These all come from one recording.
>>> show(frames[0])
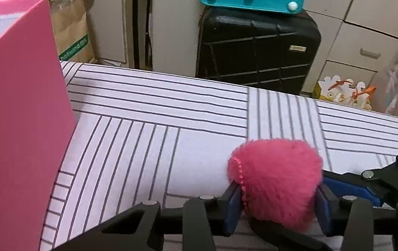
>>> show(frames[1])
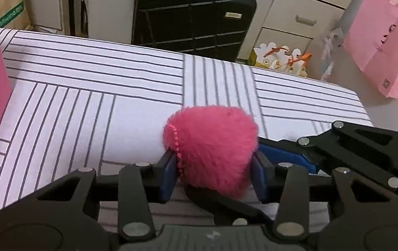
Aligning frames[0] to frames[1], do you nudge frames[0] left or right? left
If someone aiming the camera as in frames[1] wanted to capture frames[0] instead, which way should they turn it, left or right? left
